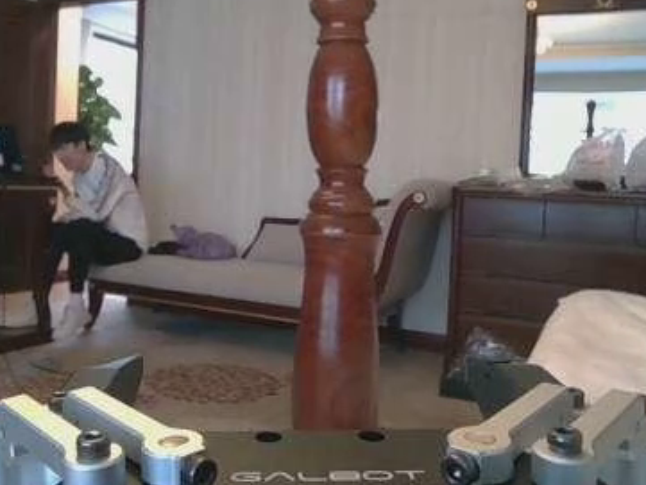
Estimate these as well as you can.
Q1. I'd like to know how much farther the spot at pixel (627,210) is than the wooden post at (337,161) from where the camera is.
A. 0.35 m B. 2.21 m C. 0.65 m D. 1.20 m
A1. B.

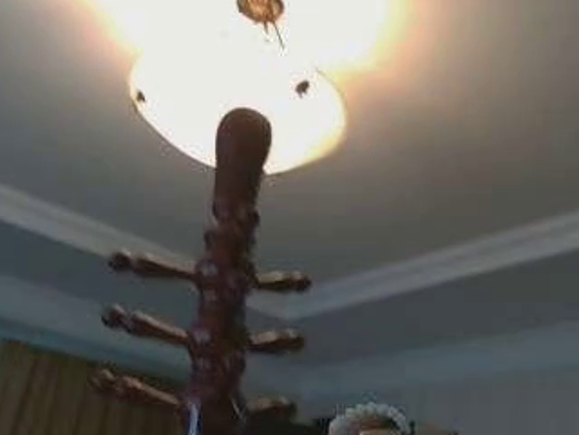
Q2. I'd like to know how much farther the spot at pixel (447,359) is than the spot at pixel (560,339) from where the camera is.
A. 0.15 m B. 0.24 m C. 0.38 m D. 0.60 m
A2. D.

